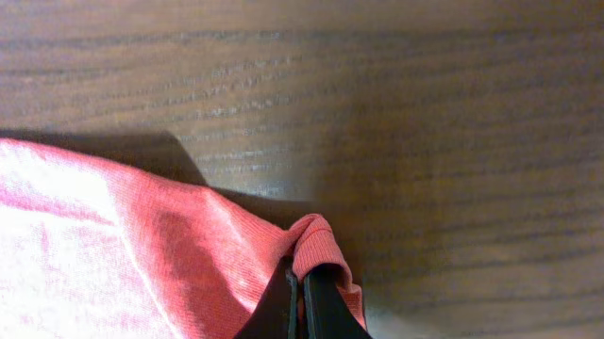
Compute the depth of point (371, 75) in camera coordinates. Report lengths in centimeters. Its depth is about 8.8 cm.
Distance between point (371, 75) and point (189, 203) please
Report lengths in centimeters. About 7.0 cm.
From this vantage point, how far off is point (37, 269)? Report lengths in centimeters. I'd say 11.5 cm.
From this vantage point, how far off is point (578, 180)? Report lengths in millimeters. It's about 81 mm away.
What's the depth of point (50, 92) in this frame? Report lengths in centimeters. It's about 11.0 cm away.
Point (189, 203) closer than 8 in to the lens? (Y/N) Y.
